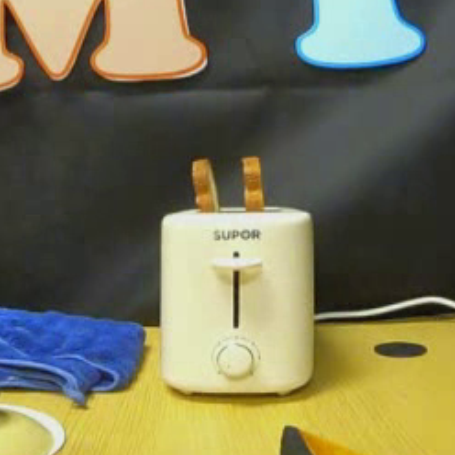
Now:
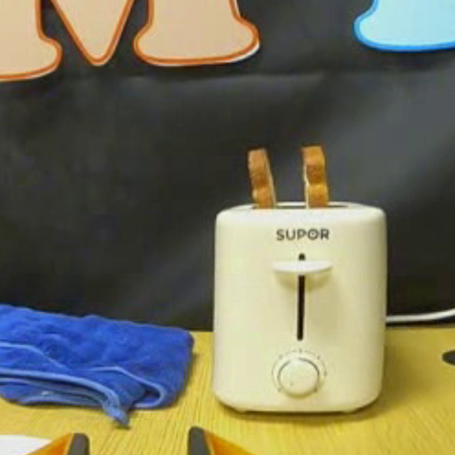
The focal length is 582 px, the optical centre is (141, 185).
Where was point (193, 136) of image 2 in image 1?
[144, 147]
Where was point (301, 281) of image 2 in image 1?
[236, 276]
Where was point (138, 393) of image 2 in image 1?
[95, 378]
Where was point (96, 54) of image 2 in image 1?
[55, 69]
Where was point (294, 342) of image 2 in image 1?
[231, 330]
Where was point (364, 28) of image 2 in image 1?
[305, 46]
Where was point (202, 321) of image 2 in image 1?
[152, 316]
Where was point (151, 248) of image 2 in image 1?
[103, 251]
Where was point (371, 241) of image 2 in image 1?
[299, 241]
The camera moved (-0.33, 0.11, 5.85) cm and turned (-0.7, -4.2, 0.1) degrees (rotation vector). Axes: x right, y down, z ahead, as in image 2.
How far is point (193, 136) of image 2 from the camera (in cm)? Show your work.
In image 1: (144, 147)
Lens distortion: too large to triangulate
Estimated depth ≈ 75.2 cm
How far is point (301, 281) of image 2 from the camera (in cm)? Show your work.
In image 1: (236, 276)
Lens distortion: too large to triangulate
Estimated depth ≈ 40.1 cm
